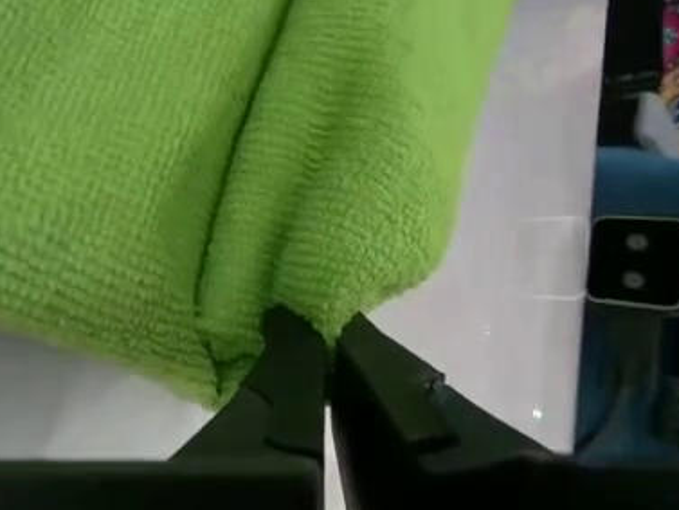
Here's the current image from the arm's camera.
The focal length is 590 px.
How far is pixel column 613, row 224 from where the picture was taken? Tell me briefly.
It's 297 millimeters away.
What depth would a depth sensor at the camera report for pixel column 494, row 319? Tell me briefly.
It's 218 millimeters away.
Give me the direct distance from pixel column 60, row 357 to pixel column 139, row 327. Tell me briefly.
roughly 15 millimeters
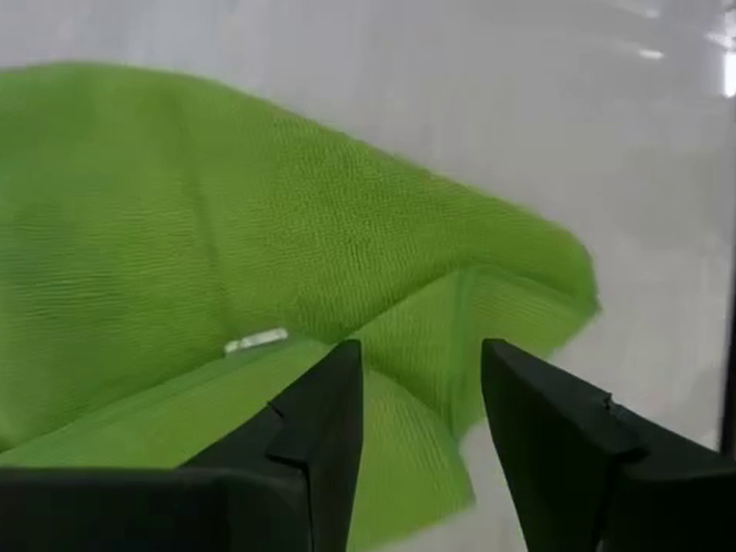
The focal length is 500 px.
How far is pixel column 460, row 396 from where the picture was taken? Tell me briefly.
It's 183 millimeters away.
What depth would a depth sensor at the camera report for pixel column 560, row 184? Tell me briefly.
It's 202 millimeters away.
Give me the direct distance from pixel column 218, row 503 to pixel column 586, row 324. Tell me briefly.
roughly 199 millimeters
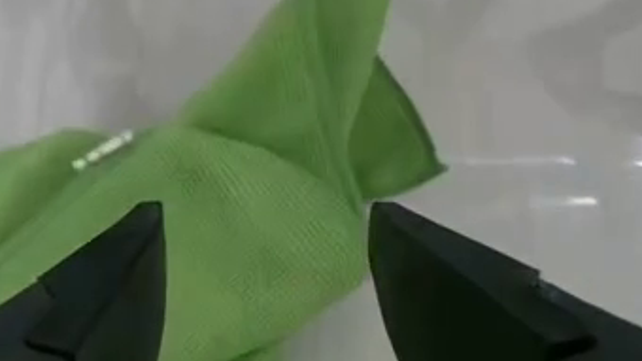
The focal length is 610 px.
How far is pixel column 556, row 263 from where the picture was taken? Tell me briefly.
It's 291 millimeters away.
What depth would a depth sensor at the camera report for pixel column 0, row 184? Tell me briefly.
It's 236 millimeters away.
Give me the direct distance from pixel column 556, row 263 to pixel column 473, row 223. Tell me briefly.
roughly 38 millimeters
